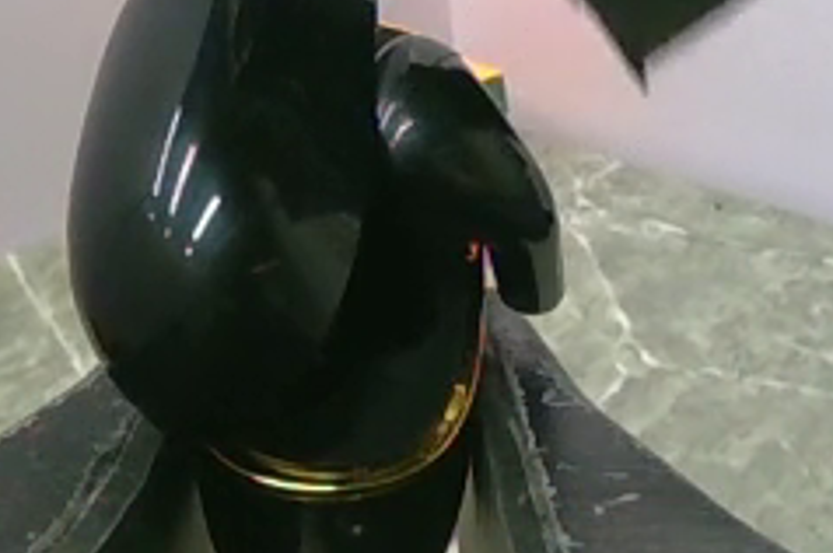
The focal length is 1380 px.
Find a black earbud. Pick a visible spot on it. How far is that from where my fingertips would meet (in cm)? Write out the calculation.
Where the fingertips would meet: pixel (357, 312), depth ≈ 14.9 cm
Black earbud: pixel (302, 176), depth ≈ 9.8 cm
Forward = object depth - fingertip depth = 9.8 - 14.9 = -5.1 cm
Right of the fingertips ≈ -0.2 cm
Down from the fingertips ≈ -1.6 cm
Distance = √(forward² + right² + down²) = √((-5.1)² + (-0.2)² + (-1.6)²) = 5.3 cm
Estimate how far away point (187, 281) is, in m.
0.092
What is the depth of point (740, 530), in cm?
8.5
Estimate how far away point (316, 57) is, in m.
0.106
